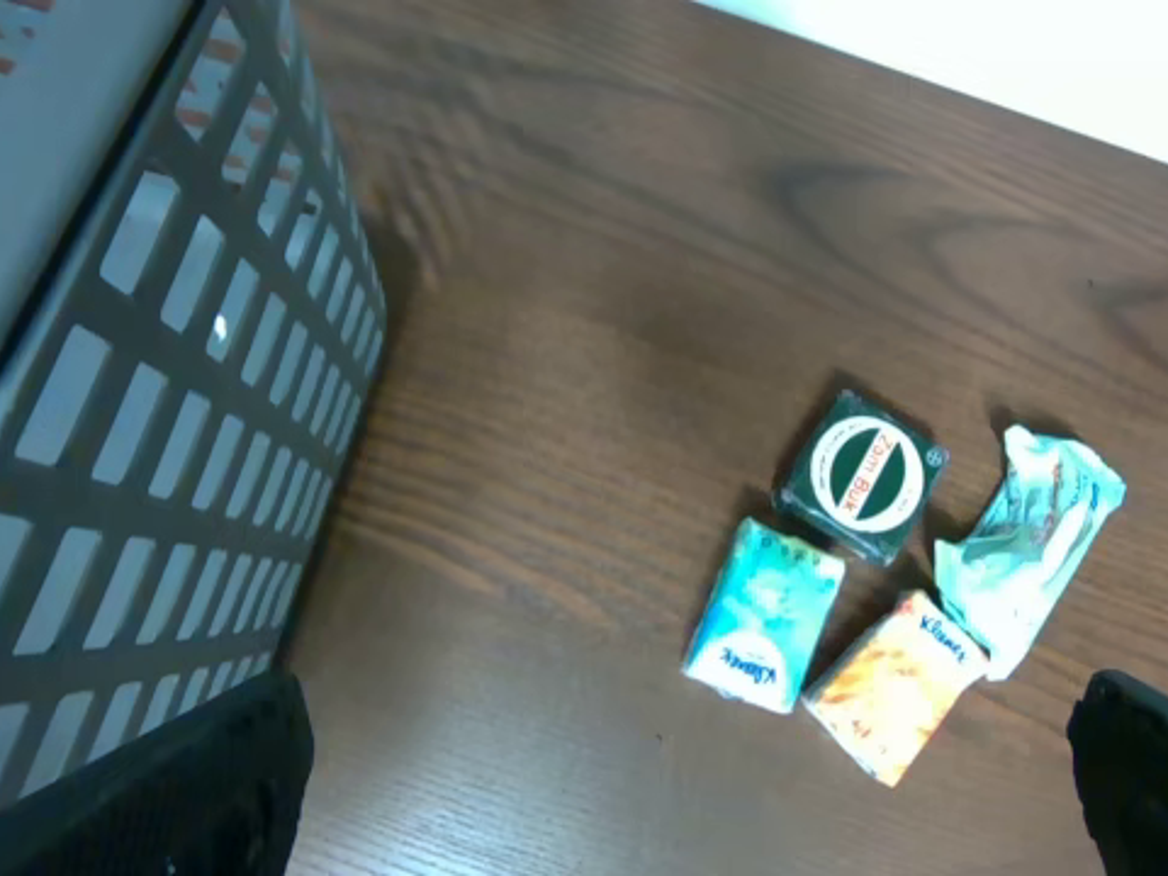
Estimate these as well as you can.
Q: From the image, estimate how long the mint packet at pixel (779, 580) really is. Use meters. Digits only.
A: 0.076
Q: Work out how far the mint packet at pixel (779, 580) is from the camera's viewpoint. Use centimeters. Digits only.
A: 35.8
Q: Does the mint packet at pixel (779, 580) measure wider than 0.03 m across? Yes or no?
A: Yes.
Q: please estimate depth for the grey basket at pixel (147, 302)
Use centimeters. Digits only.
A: 16.2
